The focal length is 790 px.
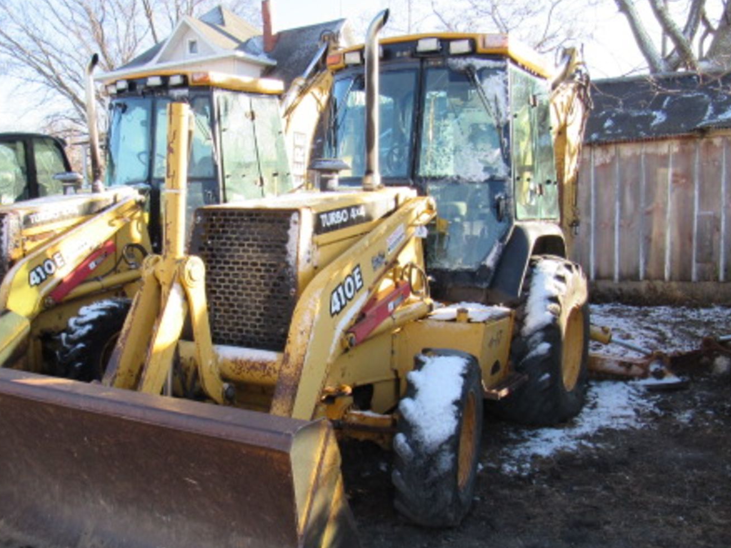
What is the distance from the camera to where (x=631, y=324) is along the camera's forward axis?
981cm

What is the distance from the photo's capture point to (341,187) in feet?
17.8

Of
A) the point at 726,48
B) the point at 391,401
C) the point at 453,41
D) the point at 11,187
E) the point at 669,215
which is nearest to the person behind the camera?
the point at 391,401

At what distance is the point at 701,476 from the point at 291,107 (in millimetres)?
4198

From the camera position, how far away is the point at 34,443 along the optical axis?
3.53 m

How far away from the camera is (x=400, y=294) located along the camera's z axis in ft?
15.3

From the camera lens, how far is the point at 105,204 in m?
6.76

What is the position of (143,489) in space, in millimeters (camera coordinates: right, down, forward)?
(-944, 916, 3265)

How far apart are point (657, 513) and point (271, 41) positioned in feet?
93.0

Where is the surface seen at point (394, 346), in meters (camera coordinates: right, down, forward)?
(0.17, 0.43, 4.63)

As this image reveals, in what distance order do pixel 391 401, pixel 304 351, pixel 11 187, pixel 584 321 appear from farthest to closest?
1. pixel 11 187
2. pixel 584 321
3. pixel 391 401
4. pixel 304 351

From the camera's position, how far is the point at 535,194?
6.10 m

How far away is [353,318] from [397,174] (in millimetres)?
1946

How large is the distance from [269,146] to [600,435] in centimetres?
423

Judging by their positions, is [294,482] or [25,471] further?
[25,471]

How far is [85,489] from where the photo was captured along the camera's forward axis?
343 cm

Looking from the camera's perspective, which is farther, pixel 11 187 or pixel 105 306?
pixel 11 187

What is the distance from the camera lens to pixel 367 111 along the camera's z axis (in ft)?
15.2

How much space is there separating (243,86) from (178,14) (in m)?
28.1

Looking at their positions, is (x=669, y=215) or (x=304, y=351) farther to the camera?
(x=669, y=215)

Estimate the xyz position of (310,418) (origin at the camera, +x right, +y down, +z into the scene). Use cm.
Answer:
(-25, 66, 357)

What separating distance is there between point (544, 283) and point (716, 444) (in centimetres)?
158

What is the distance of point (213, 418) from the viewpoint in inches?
110
